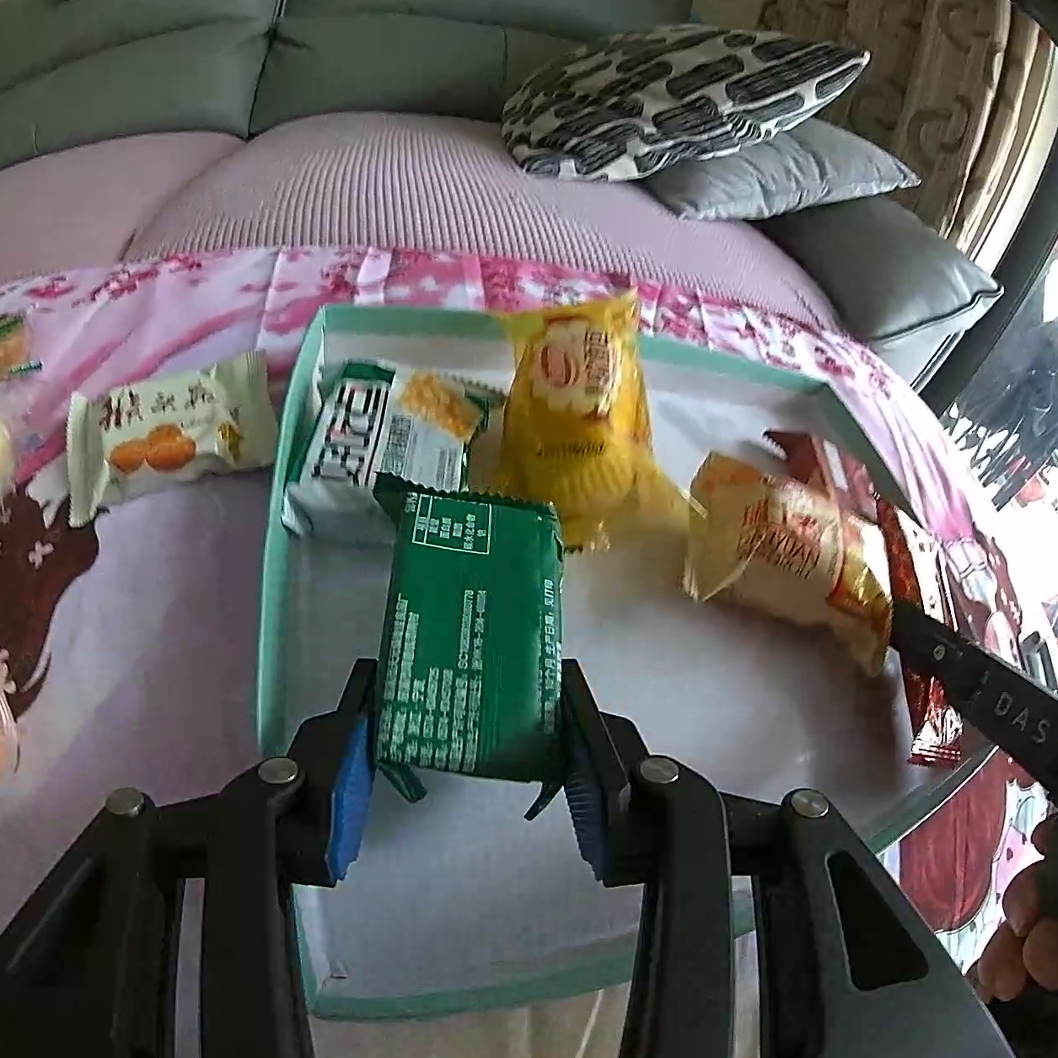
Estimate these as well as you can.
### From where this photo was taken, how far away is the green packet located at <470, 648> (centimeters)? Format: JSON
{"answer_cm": 10.6}

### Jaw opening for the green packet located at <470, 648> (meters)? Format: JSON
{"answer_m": 0.038}

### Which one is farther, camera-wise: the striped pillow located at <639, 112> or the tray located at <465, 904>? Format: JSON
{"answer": "striped pillow"}

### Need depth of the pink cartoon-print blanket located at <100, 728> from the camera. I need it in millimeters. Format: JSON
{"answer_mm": 115}

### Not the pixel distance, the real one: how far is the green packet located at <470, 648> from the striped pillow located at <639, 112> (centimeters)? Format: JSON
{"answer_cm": 53.6}

